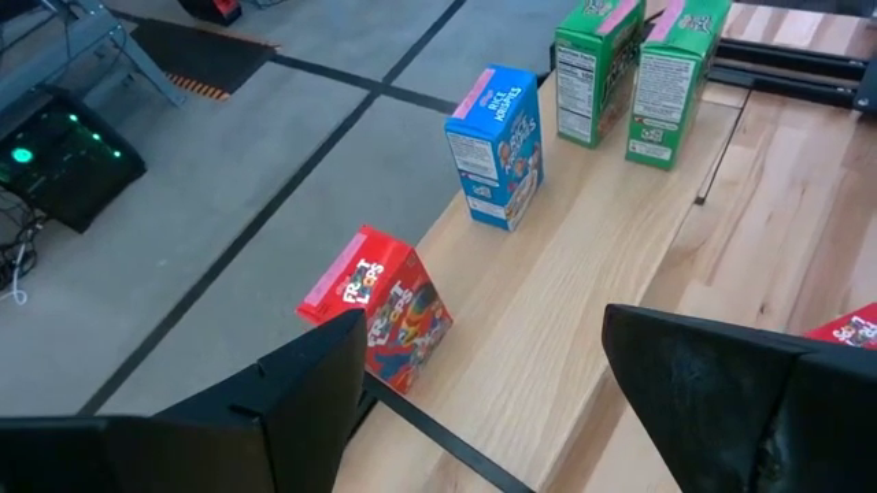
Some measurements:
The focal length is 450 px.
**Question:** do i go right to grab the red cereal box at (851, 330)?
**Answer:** yes

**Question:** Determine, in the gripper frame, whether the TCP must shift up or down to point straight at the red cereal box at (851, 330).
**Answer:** down

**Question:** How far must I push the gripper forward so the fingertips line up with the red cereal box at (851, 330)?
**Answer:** approximately 0.192 metres

